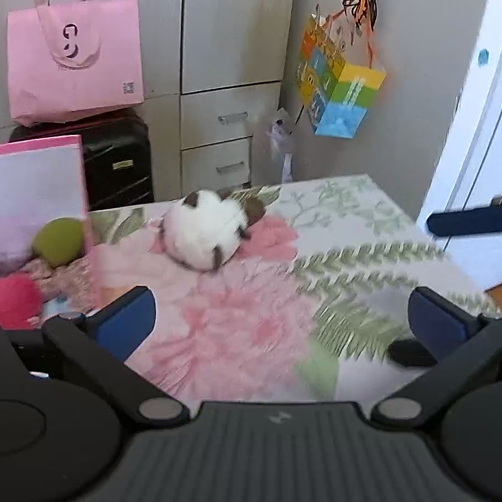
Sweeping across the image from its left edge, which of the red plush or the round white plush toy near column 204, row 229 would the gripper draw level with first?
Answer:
the red plush
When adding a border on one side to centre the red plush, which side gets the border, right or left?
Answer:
left
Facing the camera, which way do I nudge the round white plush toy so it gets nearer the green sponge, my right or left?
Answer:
right
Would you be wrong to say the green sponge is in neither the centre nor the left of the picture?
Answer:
yes
